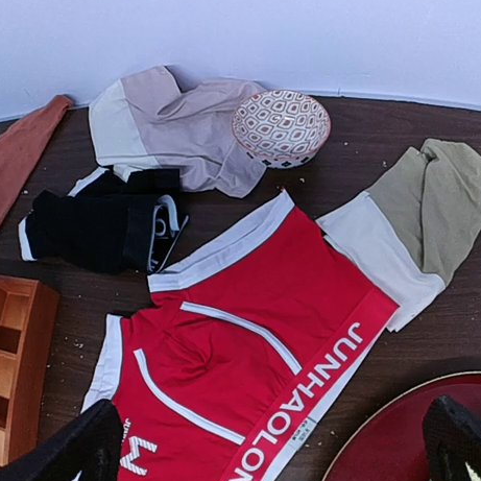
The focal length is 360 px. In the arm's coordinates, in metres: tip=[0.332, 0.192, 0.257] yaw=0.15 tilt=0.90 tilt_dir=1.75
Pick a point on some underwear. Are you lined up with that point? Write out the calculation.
Underwear: pixel (222, 377)
Spot straight below the gripper: (284, 413)
Offset right in the image ≈ -0.057 m
Offset up in the image ≈ 0.035 m
Image right, in the arm's axes = (cos(yaw), sin(yaw)) = (cos(0.15), sin(0.15)) = (0.989, 0.149)
Image up, in the arm's axes = (-sin(yaw), cos(yaw)) = (-0.149, 0.989)
Move = offset right × image right + offset up × image up = -0.057 × (0.989, 0.149) + 0.035 × (-0.149, 0.989) = (-0.062, 0.026) m
Goal = tip + move = (0.332, 0.192) + (-0.062, 0.026) = (0.270, 0.218) m
Distance to move = √((-0.062)² + 0.026²) = 0.067 m
Lined up (within 0.02 m)? 0.067 ≥ 0.02, so no
